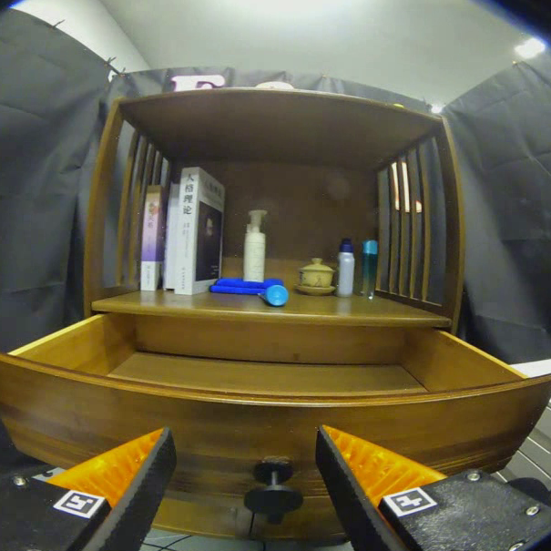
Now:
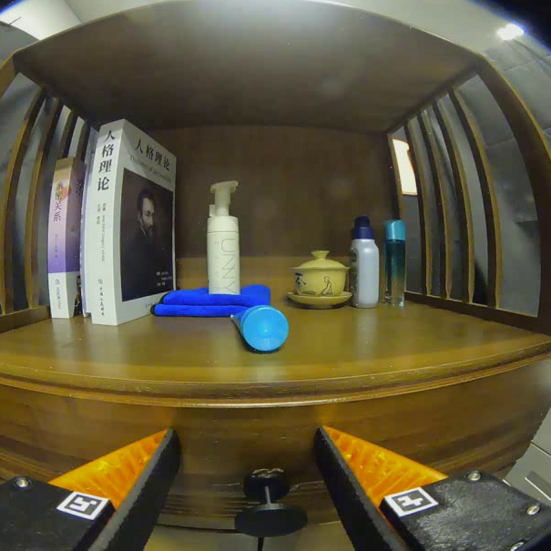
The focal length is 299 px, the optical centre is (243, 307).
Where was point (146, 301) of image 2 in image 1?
[206, 283]
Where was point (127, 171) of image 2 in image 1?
[201, 202]
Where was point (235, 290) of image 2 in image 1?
[260, 280]
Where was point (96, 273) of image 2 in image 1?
[180, 264]
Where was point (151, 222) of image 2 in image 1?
[211, 234]
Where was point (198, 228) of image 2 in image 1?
[238, 237]
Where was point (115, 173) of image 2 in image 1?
[194, 204]
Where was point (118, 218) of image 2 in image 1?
[196, 232]
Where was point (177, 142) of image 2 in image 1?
[224, 174]
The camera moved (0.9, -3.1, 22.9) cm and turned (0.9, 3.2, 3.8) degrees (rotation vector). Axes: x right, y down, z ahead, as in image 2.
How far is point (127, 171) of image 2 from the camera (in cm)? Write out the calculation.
Match in image 1: (201, 202)
Lens distortion: too large to triangulate
Estimated depth ≈ 28.2 cm
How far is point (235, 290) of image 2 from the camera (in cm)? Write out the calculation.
Match in image 1: (260, 280)
Lens distortion: small
Without the rotation = (260, 280) rotated by (-0.9, -3.2, -3.8) degrees = (242, 284)
Disparity in x = 242 - 235 = 7 px, too small to triangulate
Estimated depth ≈ 39.0 cm
